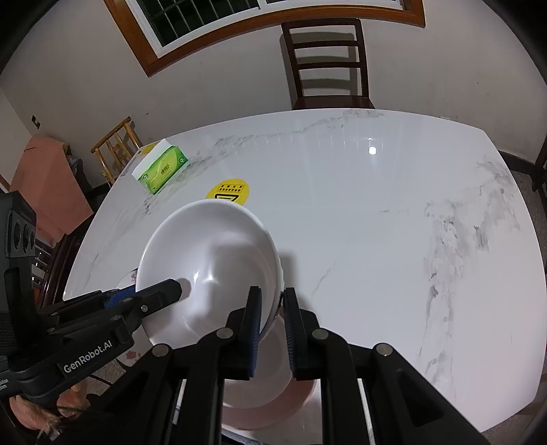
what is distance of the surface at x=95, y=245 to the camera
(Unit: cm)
48.7
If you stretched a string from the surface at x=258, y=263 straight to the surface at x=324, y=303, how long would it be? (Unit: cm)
13.9
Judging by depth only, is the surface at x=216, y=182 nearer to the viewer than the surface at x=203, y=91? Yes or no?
yes
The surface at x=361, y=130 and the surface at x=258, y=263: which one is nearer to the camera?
surface at x=258, y=263
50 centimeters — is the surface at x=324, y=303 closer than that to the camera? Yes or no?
yes
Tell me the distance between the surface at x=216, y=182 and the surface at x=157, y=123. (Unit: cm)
120.7
